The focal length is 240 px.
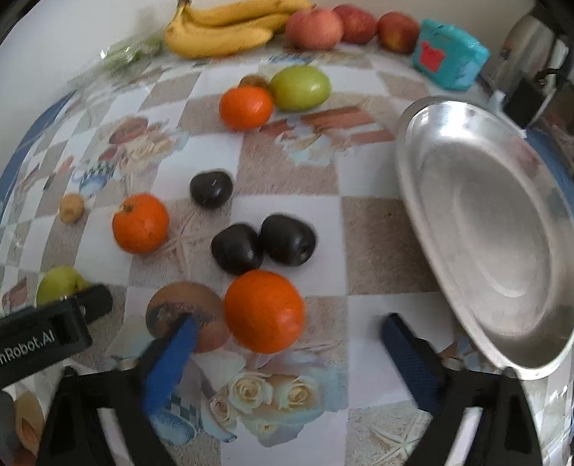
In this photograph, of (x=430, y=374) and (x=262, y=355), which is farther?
(x=262, y=355)

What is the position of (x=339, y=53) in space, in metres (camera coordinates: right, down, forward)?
(0.066, -0.232, 0.234)

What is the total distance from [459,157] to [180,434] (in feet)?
0.923

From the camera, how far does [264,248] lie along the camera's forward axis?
11.3cm

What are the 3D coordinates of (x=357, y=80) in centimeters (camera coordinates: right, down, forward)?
(7.3, -16.0, 20.1)

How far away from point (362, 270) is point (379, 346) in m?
0.042

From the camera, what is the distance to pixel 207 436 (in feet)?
0.276

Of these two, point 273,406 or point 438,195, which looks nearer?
point 273,406

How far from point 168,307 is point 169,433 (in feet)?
0.249

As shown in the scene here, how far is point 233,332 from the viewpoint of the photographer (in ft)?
0.300

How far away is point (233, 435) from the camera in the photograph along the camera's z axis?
0.085 m

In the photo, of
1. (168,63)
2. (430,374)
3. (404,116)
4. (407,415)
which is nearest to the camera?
(430,374)

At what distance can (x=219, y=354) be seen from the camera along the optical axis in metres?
0.105

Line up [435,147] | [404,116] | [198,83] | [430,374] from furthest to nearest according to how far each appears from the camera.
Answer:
1. [198,83]
2. [435,147]
3. [404,116]
4. [430,374]

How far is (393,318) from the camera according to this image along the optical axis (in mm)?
96

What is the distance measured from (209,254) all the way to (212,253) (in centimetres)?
1.7

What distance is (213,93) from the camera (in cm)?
19.5

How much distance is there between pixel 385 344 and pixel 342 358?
2.3 cm

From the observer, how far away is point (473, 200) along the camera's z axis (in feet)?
0.461

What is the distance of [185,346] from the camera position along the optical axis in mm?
89

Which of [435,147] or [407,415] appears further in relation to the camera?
[435,147]

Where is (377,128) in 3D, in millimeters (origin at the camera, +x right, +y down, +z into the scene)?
(73, -86, 169)

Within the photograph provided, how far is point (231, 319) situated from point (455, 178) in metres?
0.183
